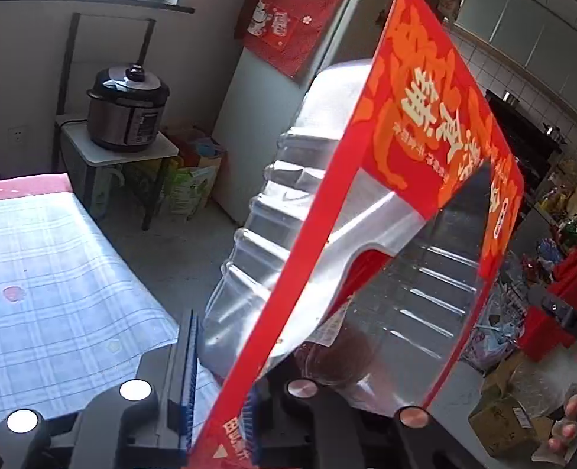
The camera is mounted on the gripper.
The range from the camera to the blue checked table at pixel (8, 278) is 35.0 cm.
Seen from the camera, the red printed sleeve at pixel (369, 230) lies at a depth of 8.1 cm.
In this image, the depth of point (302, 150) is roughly 9.3 cm.
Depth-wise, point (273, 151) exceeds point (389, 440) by 151.0 cm.
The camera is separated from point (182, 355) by 8.7 cm.
